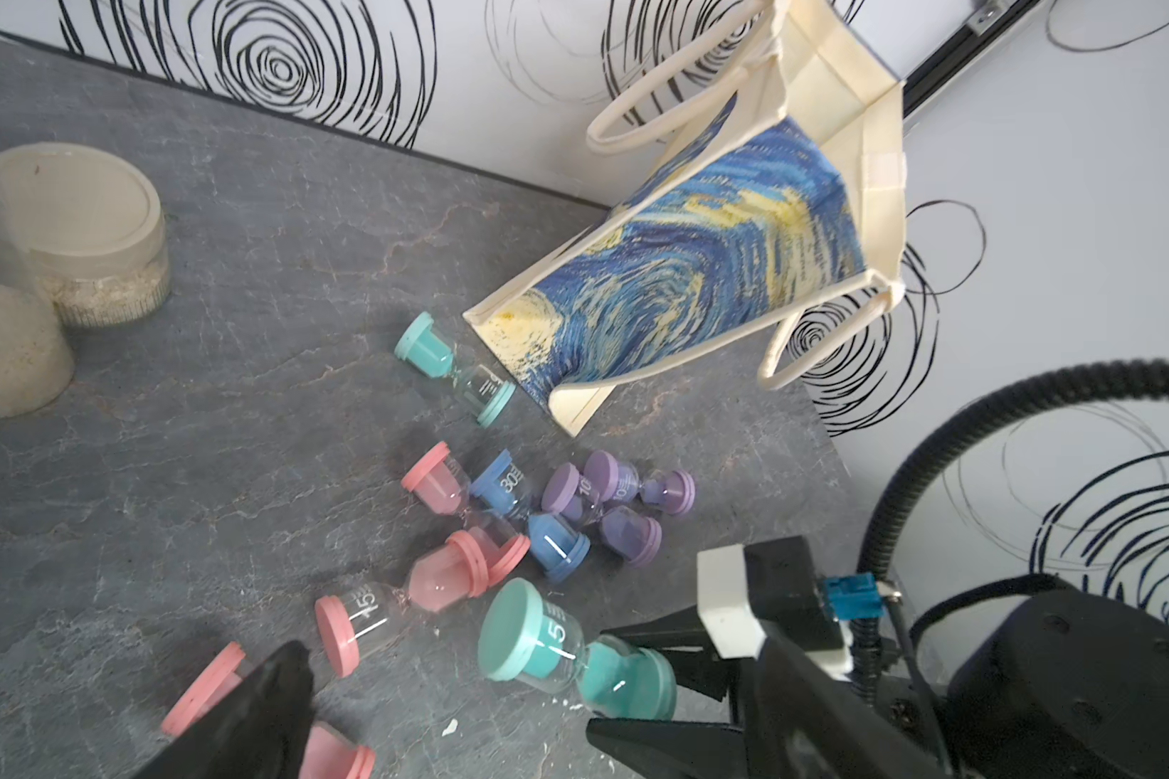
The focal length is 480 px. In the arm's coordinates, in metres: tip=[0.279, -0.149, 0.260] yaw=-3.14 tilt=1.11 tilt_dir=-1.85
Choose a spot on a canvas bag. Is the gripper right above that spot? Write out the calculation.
Canvas bag: at (762, 225)
Where the gripper would land: (320, 694)
Gap right in the picture: about 0.192 m
Gap up in the picture: about 0.257 m
Picture right, in the arm's axes = (cos(yaw), sin(yaw)) = (cos(-3.14), sin(-3.14)) = (-1.000, -0.002)
Picture up, in the arm's axes = (-sin(yaw), cos(yaw)) = (0.002, -1.000)
Move = gap right * picture right + gap up * picture up = 0.192 * (-1.000, -0.002) + 0.257 * (0.002, -1.000) = (-0.191, -0.257) m
Goal = tip + move = (0.279, -0.149) + (-0.191, -0.257) = (0.088, -0.406) m
Length of the move = sqrt((-0.191)^2 + (-0.257)^2) = 0.320 m
Lined up (within 0.02 m)? 0.320 >= 0.02, so no
